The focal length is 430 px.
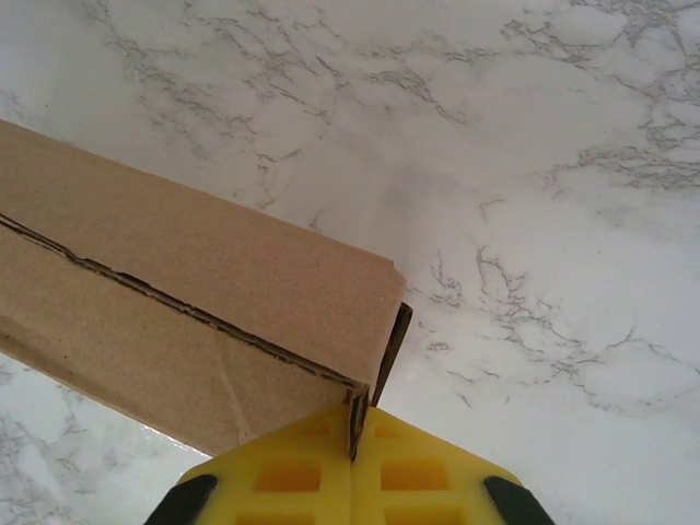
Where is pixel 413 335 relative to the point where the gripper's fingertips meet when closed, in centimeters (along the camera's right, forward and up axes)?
(3.7, 16.2, -0.5)

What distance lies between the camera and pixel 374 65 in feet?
0.872

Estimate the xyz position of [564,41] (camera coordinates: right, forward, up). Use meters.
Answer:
(0.126, 0.249, 0.131)

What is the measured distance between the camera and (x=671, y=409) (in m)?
0.233

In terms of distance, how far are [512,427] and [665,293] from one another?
11.2cm

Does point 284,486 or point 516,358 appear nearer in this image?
point 284,486

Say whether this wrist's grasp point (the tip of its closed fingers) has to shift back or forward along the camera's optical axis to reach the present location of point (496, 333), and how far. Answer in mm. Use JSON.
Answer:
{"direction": "forward", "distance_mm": 155}

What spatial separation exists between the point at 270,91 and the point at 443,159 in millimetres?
119

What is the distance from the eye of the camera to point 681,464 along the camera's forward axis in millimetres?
231

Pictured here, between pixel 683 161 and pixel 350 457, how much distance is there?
26.5cm

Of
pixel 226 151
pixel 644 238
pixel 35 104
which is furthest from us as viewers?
pixel 35 104

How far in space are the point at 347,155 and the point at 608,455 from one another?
0.748ft

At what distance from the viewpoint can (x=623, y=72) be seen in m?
0.243

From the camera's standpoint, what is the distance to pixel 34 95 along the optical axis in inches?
11.93

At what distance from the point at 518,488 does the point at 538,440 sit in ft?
0.689

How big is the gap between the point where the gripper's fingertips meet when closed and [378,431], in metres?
0.015

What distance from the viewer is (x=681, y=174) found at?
237 mm

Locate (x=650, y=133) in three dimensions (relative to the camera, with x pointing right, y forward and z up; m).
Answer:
(0.169, 0.240, 0.074)

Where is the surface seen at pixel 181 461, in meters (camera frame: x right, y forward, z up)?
(-0.108, 0.274, -0.125)

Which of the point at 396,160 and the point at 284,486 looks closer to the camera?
the point at 284,486

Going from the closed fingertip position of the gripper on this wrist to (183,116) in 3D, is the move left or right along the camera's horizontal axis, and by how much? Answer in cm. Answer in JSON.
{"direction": "left", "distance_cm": 11.1}

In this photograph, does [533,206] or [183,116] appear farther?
[183,116]

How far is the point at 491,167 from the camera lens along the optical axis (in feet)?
0.829

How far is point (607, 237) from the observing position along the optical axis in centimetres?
24.1

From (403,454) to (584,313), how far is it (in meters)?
0.211

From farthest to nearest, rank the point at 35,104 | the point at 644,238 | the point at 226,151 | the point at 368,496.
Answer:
the point at 35,104
the point at 226,151
the point at 644,238
the point at 368,496

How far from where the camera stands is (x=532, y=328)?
0.245m
